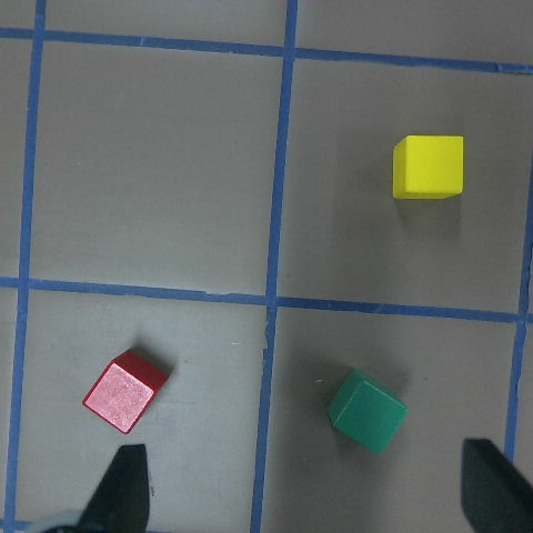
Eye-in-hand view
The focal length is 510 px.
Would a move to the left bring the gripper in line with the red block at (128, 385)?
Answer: yes
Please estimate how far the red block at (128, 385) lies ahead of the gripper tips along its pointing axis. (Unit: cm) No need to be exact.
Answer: 28cm
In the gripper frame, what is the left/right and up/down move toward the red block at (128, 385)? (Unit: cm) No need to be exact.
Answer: left 13cm and down 8cm
